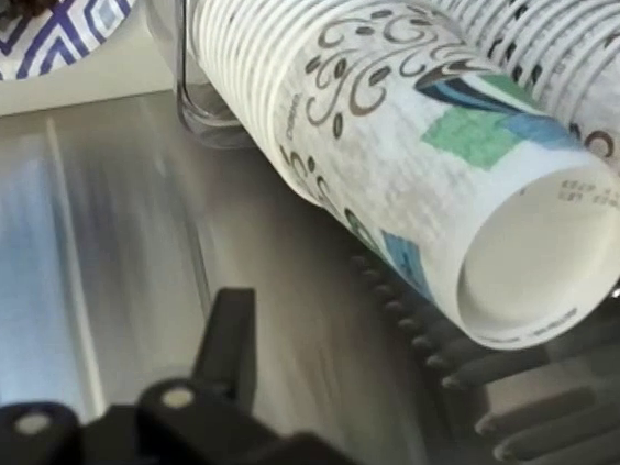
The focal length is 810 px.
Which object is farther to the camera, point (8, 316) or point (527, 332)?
point (8, 316)

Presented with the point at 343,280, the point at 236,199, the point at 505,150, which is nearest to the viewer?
the point at 505,150

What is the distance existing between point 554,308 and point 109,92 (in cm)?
30.9

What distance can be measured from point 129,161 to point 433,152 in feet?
0.74

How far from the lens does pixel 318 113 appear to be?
0.27 meters

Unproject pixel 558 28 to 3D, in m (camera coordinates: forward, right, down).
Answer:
(0.323, 0.100, -0.082)

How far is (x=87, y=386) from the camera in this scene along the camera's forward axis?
0.29 meters

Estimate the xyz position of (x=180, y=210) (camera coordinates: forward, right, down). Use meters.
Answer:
(0.383, -0.061, -0.010)

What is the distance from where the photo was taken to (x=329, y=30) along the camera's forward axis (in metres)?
0.28

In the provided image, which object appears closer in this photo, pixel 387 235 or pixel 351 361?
pixel 387 235

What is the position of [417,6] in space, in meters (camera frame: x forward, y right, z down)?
(0.287, 0.038, -0.081)

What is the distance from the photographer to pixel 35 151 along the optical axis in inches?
16.68

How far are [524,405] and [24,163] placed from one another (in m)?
0.27

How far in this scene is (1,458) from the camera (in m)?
0.10

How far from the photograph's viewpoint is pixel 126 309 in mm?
328

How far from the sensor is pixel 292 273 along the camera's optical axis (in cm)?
35.0

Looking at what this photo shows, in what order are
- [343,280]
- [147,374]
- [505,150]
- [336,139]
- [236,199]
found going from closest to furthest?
[505,150]
[336,139]
[147,374]
[343,280]
[236,199]

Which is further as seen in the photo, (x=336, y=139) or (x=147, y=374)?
(x=147, y=374)

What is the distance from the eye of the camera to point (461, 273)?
0.731 feet

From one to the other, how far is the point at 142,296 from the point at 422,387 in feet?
0.40

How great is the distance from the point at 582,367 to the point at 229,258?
0.15m

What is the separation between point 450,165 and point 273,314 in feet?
0.41

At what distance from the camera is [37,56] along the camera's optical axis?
41.0 centimetres
